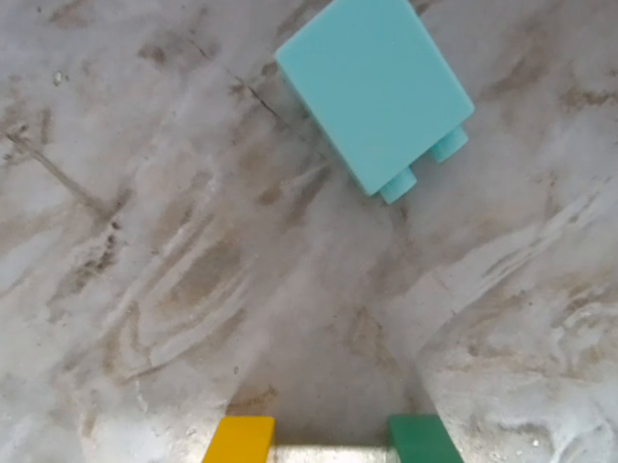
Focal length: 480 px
> how wide would u say the light-blue block located at <364, 66> is
Use cm. Format: JSON
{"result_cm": 3.1}
> What's the distance to the light-blue block located at <364, 66> from the camera position, in cm? Format: JSON
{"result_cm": 11.2}
